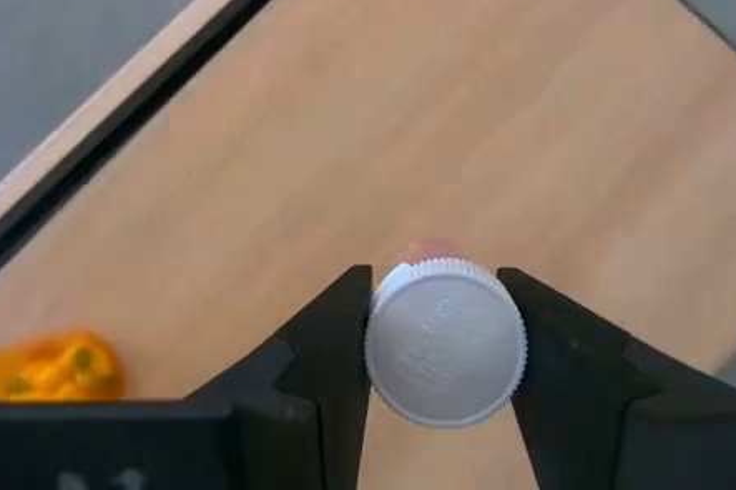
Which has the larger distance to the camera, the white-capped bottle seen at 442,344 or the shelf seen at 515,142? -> That would be the shelf.
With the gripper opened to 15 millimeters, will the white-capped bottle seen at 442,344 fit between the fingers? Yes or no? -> No
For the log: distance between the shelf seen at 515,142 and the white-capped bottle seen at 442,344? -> 4 inches
